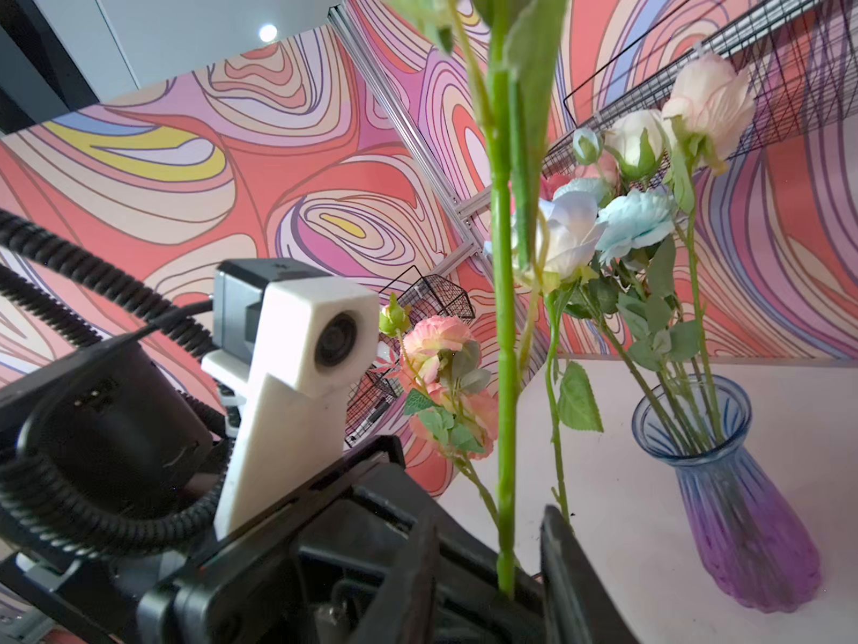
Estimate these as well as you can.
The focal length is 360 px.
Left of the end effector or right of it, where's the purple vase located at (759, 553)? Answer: right
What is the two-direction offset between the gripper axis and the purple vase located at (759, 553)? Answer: right 260 mm, then down 243 mm
